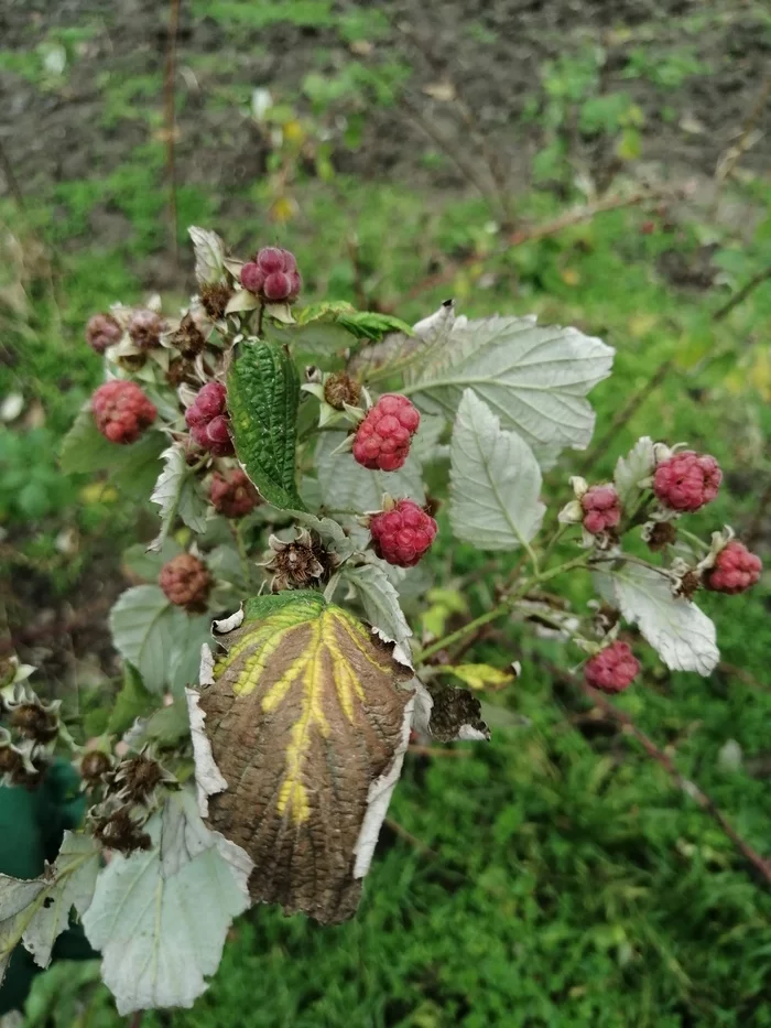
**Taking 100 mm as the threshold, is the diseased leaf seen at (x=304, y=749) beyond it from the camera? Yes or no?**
Yes.

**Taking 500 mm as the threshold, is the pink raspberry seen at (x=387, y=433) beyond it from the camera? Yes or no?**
No.

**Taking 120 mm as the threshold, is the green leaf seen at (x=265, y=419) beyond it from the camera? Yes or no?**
Yes.

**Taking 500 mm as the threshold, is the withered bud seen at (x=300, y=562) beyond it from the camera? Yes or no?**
No.

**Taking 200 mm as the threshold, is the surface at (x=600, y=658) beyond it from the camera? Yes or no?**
Yes.

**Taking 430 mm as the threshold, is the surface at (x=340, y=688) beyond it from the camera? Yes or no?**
No.

